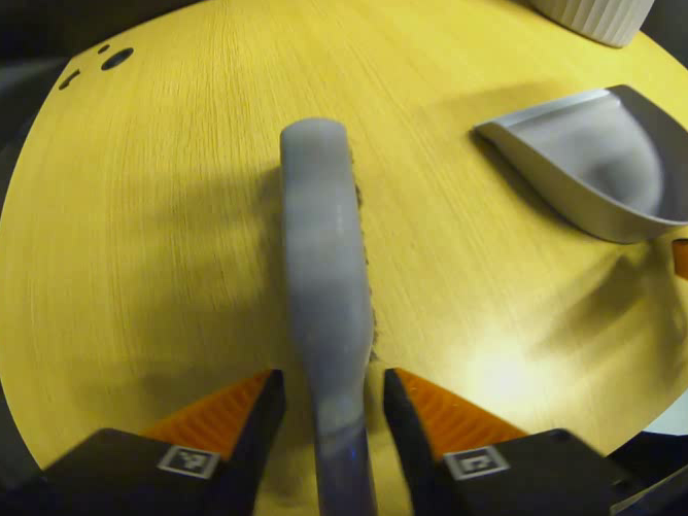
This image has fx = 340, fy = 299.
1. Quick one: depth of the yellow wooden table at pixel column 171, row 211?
7.8 inches.
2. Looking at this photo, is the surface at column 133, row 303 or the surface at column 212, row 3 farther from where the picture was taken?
The surface at column 212, row 3.
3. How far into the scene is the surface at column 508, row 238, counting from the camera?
7.0 inches.
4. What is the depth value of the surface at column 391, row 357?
6.5 inches.
